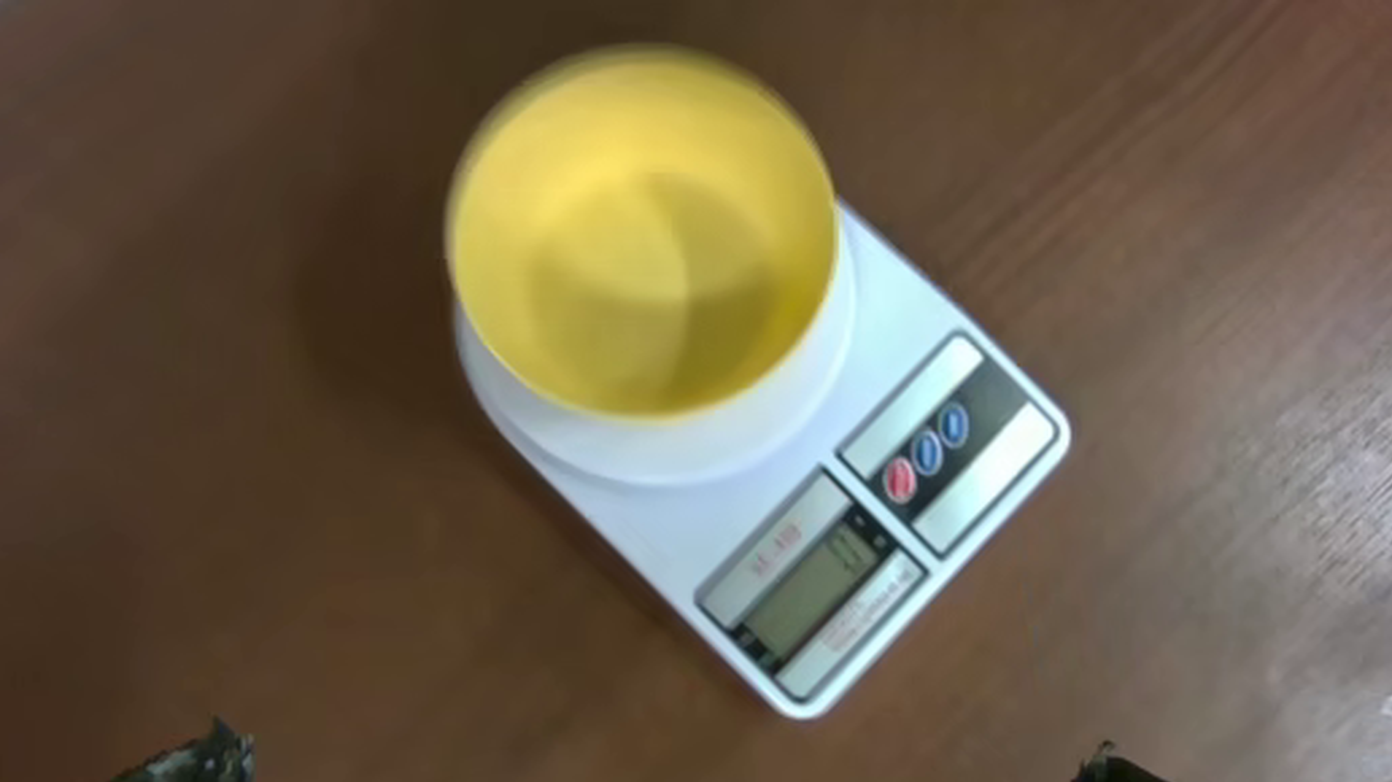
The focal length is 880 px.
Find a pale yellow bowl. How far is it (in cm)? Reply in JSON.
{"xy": [638, 219], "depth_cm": 31.6}
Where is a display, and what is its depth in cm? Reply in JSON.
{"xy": [837, 564], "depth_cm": 31.9}
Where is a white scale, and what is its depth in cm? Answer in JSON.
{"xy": [799, 508], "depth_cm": 31.9}
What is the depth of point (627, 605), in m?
0.337
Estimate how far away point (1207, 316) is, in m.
0.347
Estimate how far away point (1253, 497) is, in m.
0.336
